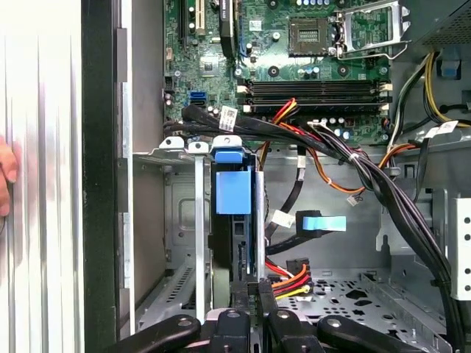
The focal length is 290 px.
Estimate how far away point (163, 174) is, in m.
0.326
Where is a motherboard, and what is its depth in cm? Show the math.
Position in the image: (246, 55)
Edge pixels: (165, 72), (388, 72)
Apparent size = 388 - 165 = 223 px
True size ≈ 24.0 cm
Distance = focal length × true size / apparent size = 290 × 24.0 / 223 = 31.2 cm
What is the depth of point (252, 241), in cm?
18.8
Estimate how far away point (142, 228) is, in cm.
25.0
